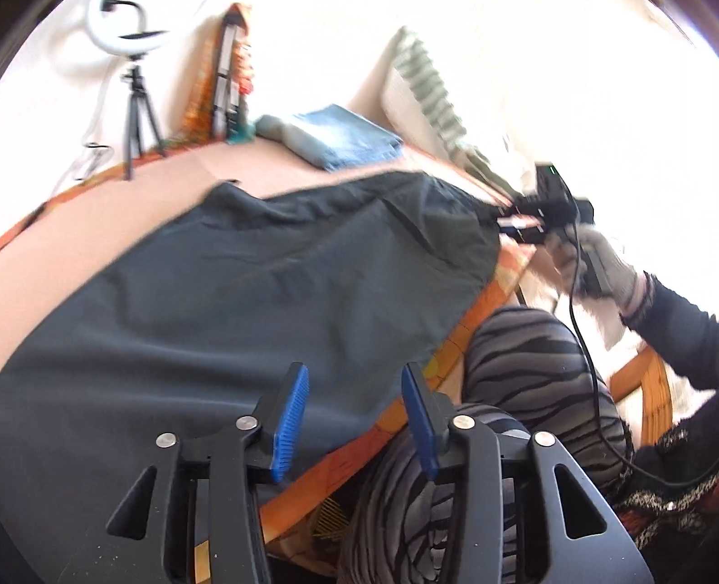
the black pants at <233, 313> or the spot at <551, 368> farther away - The black pants at <233, 313>.
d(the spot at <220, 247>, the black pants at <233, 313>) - 82 millimeters.
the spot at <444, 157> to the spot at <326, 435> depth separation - 566 millimeters.
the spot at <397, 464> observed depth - 152 millimeters.
